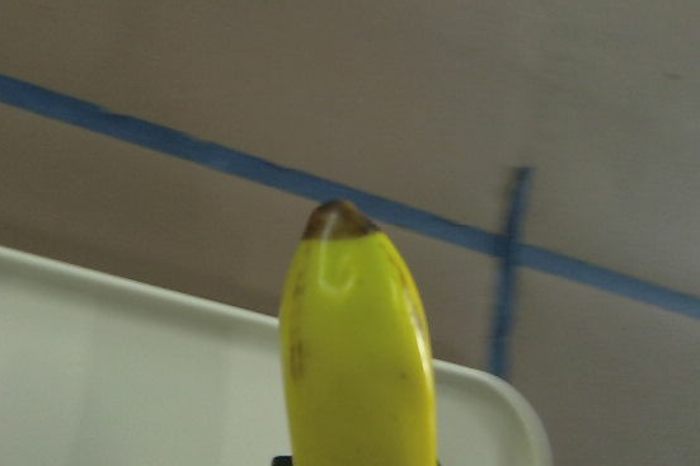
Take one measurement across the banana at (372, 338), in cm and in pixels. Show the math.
Physical size ≈ 3.0 cm
Edge pixels: (281, 344), (429, 335)
Apparent size = √((429 - 281)² + (344 - 335)²) = 148 px
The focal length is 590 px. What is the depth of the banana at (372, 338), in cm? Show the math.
Distance from the camera = focal length × physical size / apparent size = 590 × 3.0 / 148 = 12.0 cm
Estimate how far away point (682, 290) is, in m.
0.269
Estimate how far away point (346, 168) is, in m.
0.237
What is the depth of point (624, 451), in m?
0.248
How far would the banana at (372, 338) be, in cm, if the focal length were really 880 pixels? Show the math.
Distance from the camera = focal length × physical size / apparent size = 880 × 3.0 / 148 = 17.8 cm
